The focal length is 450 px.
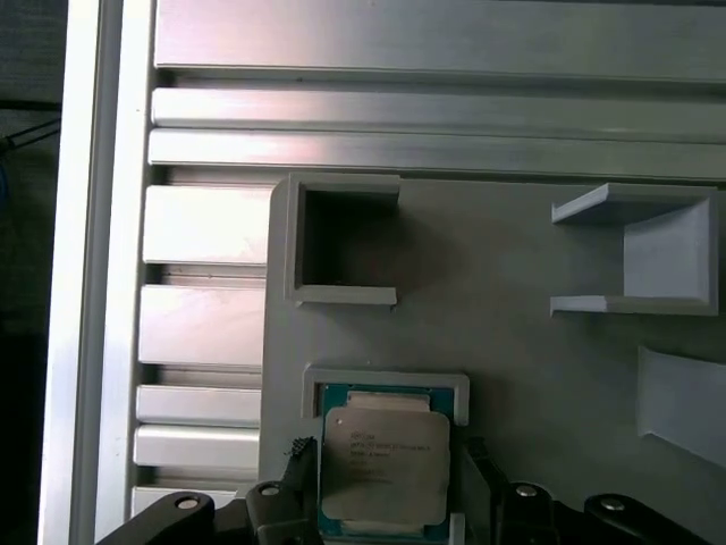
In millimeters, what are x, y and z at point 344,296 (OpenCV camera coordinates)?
(-5, 6, 132)

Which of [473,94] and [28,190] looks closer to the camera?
[473,94]

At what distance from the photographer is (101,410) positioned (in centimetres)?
17.7

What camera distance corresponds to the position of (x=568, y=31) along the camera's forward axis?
179 millimetres

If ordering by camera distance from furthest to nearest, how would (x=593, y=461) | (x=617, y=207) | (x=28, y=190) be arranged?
(x=28, y=190), (x=593, y=461), (x=617, y=207)

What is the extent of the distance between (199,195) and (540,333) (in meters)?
0.14

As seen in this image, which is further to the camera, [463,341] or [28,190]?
[28,190]

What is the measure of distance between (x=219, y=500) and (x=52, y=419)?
74 millimetres

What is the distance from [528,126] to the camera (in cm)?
17.8

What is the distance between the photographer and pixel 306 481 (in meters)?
0.12

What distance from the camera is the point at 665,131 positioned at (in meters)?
0.18

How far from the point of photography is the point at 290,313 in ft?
0.56

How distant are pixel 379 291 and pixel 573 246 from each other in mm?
85

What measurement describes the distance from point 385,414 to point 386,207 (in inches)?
2.82

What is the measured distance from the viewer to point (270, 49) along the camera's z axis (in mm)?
181

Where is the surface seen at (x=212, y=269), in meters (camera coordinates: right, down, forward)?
(-0.060, -0.003, 0.181)

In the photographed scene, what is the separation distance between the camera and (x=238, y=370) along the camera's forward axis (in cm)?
17.8

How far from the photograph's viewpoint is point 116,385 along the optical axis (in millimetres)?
177

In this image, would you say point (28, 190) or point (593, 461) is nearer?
point (593, 461)

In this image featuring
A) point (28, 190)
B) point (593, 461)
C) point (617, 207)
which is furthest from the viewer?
point (28, 190)

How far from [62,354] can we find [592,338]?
0.676 ft

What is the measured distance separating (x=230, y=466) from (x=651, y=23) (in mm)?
242

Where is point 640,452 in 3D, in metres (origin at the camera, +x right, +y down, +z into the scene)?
(0.104, 0.065, 0.166)
